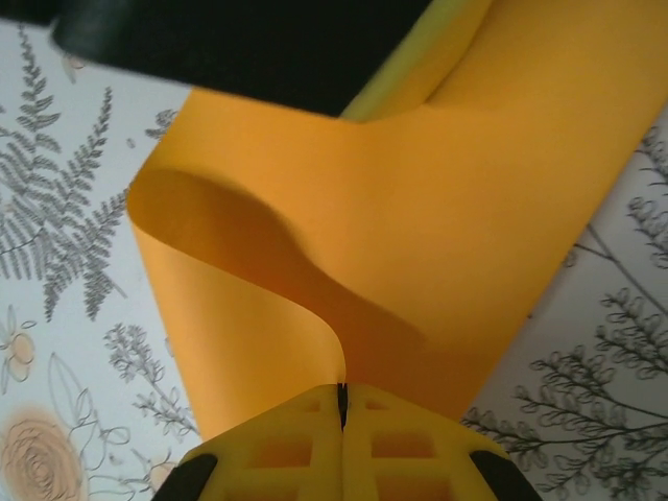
For this image, determine the depth of the sheet at (470, 209). Give it in centimetres. Just the number. 9.0
Am I right that pixel (336, 428) is closer to the camera than pixel (268, 190), or not? yes
What distance separates pixel (567, 360) from the camera (centimetres)? Just the number. 9.0
